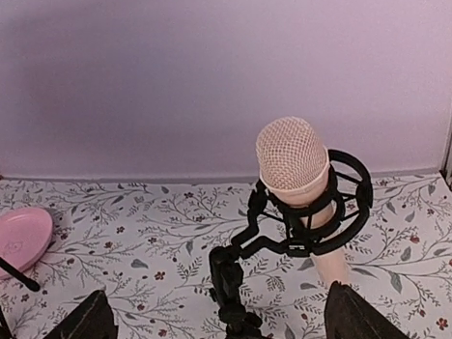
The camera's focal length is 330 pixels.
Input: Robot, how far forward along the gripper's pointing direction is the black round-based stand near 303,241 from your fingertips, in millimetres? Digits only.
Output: 102
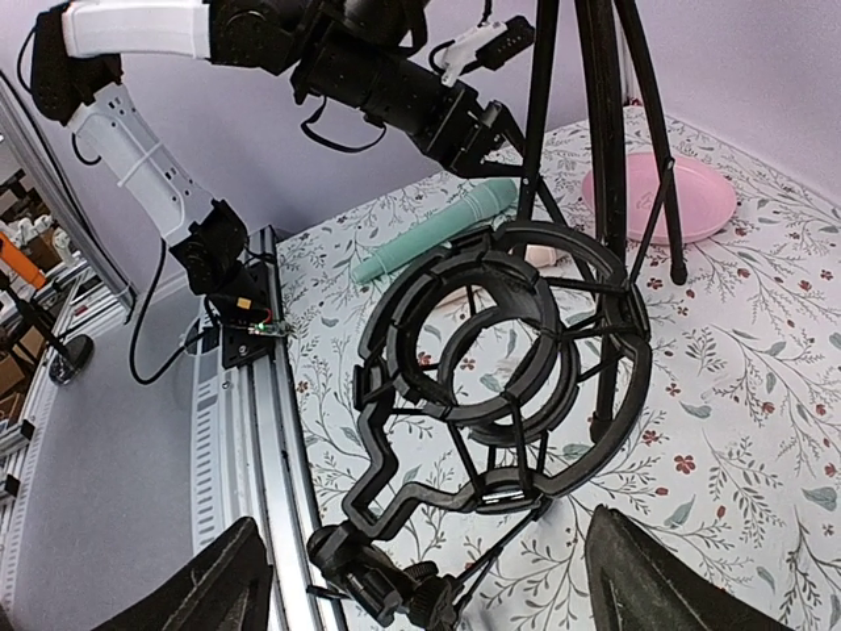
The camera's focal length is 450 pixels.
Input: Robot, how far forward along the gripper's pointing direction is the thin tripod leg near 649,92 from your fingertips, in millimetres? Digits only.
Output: 226
